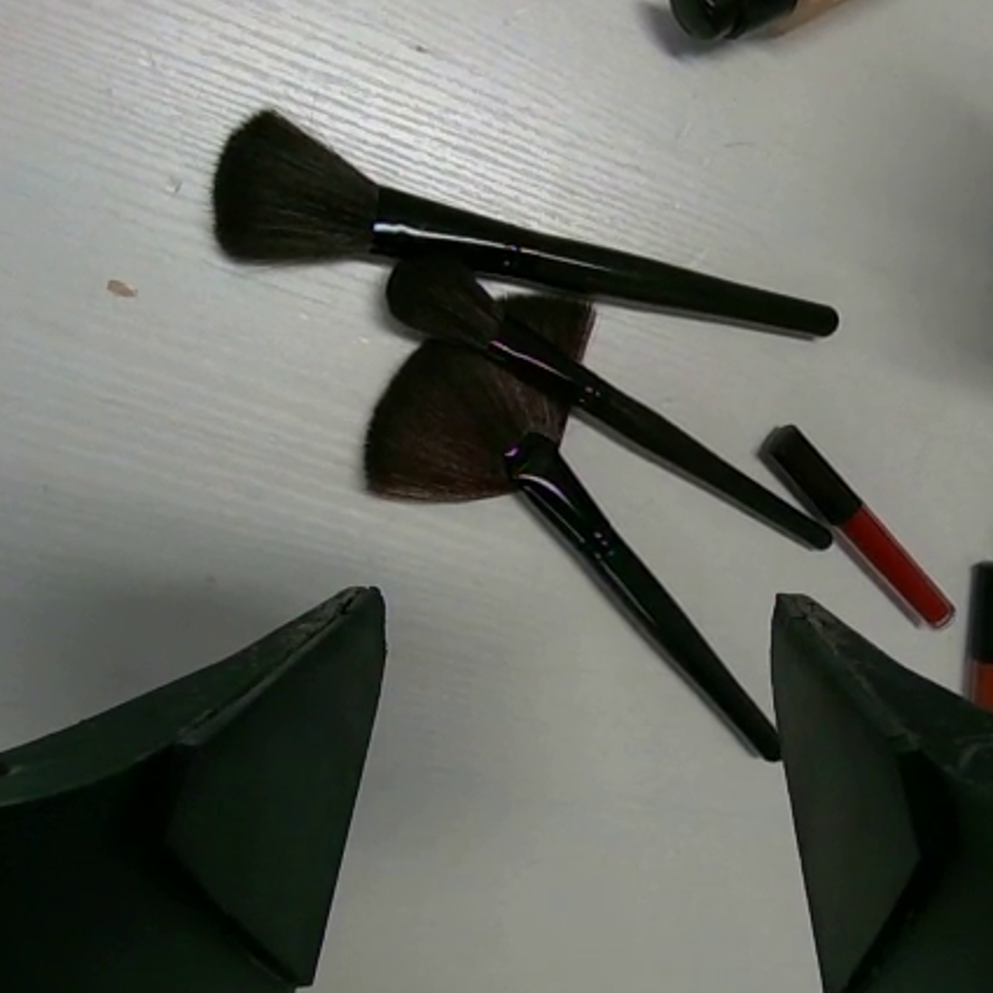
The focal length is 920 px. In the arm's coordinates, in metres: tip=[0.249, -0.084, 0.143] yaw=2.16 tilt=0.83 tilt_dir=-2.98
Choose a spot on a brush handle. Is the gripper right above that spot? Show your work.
Brush handle: at (414, 230)
Going straight down, the gripper lands at: (407, 504)
Offset right in the picture ≈ 0.001 m
Offset up in the picture ≈ 0.075 m
Picture right, in the arm's axes = (cos(yaw), sin(yaw)) = (cos(2.16), sin(2.16)) = (-0.556, 0.831)
Picture up, in the arm's axes = (-sin(yaw), cos(yaw)) = (-0.831, -0.556)
Move = offset right × picture right + offset up × picture up = 0.001 × (-0.556, 0.831) + 0.075 × (-0.831, -0.556) = (-0.063, -0.041) m
Target = tip + move = (0.249, -0.084) + (-0.063, -0.041) = (0.186, -0.125) m
Length of the move = √((-0.063)² + (-0.041)²) = 0.075 m
Lined up (within 0.02 m)? 0.075 ≥ 0.02, so no
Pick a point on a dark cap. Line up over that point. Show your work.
Dark cap: at (788, 452)
Going straight down, the gripper lands at: (407, 504)
Offset right in the picture ≈ 0.123 m
Offset up in the picture ≈ 0.012 m
Picture right, in the arm's axes = (cos(yaw), sin(yaw)) = (cos(2.16), sin(2.16)) = (-0.556, 0.831)
Picture up, in the arm's axes = (-sin(yaw), cos(yaw)) = (-0.831, -0.556)
Move = offset right × picture right + offset up × picture up = 0.123 × (-0.556, 0.831) + 0.012 × (-0.831, -0.556) = (-0.078, 0.096) m
Target = tip + move = (0.249, -0.084) + (-0.078, 0.096) = (0.171, 0.012) m
Length of the move = √((-0.078)² + 0.096²) = 0.124 m
Already lined up (within 0.02 m)? 0.124 ≥ 0.02, so no
